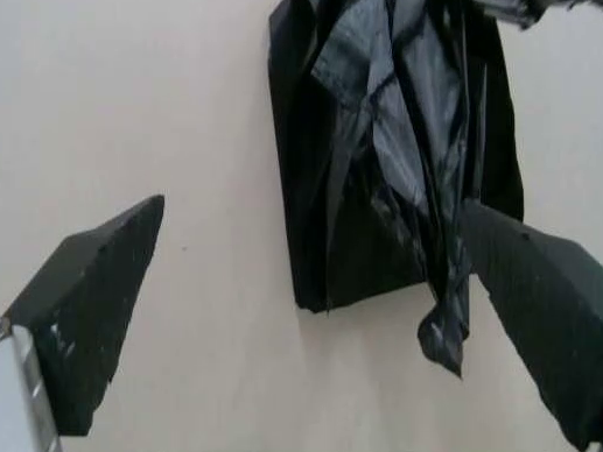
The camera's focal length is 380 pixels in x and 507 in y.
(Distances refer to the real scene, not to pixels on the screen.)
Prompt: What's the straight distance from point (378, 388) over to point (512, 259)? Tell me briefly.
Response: The distance separating point (378, 388) and point (512, 259) is roughly 20.3 inches.

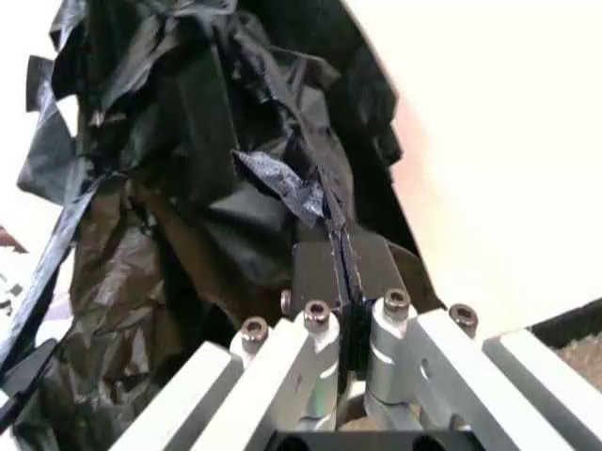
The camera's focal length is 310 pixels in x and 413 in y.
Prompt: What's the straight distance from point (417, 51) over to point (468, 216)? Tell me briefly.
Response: The distance separating point (417, 51) and point (468, 216) is roughly 8.1 inches.

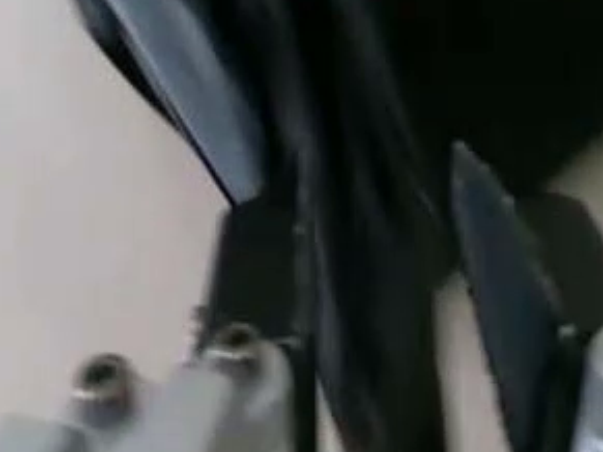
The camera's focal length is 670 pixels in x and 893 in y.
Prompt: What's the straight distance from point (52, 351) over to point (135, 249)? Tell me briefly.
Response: The distance separating point (52, 351) and point (135, 249) is roughly 5.3 inches.

